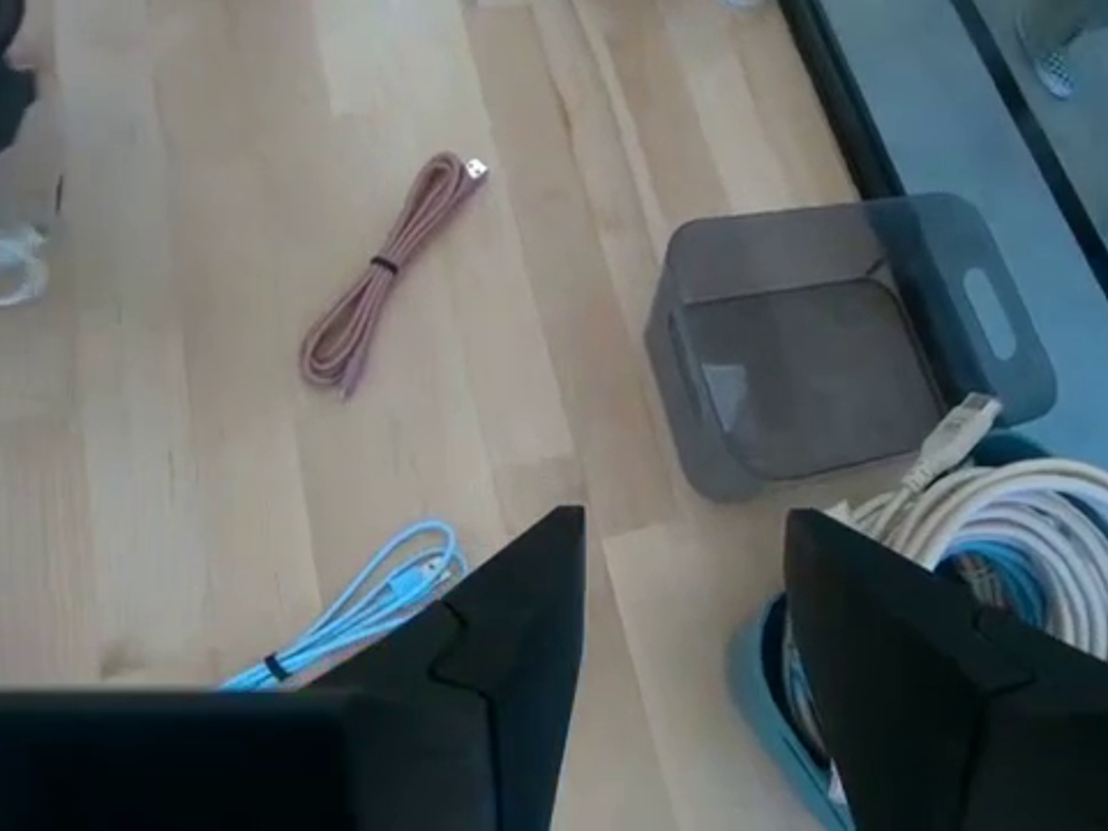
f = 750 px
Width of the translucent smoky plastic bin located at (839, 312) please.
Probably around 20.9cm.

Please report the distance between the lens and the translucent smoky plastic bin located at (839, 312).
Depth: 47.6cm.

